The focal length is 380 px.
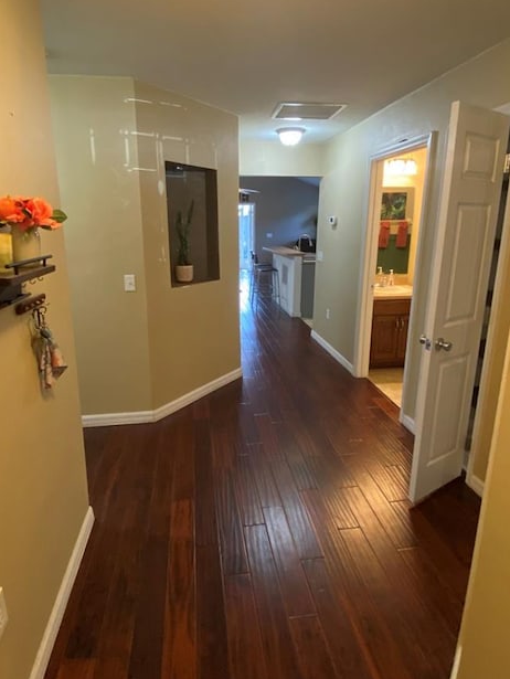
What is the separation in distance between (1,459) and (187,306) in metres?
2.16

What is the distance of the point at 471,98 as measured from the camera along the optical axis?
217cm

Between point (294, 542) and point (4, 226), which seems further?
point (294, 542)

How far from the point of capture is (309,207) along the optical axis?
31.0 feet

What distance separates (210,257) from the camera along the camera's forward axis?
3.42m

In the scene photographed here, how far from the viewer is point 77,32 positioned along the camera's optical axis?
1.74m

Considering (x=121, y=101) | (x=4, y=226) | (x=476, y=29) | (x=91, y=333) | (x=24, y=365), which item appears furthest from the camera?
(x=91, y=333)

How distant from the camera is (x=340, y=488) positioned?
2.45m

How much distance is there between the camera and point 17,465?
1.26 metres

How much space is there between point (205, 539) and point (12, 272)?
65.5 inches

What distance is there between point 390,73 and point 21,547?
10.3ft

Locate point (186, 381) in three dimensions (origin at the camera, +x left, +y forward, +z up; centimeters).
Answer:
(62, 338, -35)

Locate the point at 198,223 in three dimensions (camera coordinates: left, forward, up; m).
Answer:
(0.52, 3.30, 1.07)

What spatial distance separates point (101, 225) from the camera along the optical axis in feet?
8.50

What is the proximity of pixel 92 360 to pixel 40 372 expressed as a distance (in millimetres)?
1511

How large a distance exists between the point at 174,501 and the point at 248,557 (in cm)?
57

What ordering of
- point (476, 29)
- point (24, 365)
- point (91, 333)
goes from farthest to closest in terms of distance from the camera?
1. point (91, 333)
2. point (476, 29)
3. point (24, 365)

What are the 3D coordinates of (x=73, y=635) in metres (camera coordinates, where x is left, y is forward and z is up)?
(0.73, 1.60, -1.17)

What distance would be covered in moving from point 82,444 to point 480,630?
1.75 meters

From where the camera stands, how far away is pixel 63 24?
166 centimetres

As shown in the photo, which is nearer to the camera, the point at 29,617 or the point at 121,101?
the point at 29,617

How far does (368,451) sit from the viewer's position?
9.30ft

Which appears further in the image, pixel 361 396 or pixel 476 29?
pixel 361 396
